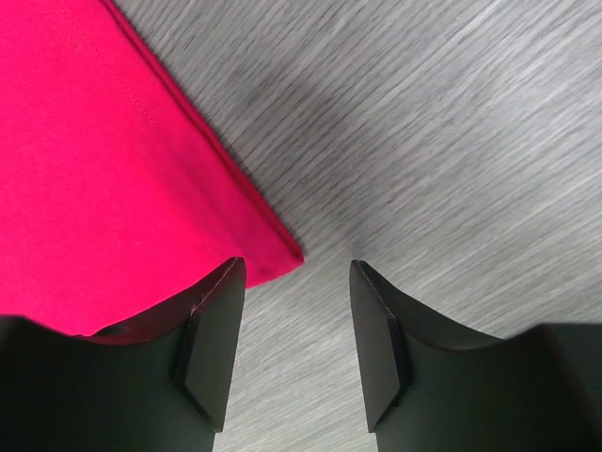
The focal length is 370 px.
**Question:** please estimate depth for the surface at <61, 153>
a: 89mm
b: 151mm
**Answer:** b

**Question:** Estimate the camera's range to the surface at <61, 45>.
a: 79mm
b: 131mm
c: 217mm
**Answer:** b

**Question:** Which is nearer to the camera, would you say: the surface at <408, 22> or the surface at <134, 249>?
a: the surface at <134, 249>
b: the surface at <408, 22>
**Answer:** b

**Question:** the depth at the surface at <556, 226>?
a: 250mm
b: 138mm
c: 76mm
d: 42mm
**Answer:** b

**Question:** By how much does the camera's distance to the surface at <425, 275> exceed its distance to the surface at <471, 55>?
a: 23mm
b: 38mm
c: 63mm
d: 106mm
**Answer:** b

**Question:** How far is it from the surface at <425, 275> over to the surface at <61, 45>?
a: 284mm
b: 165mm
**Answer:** b

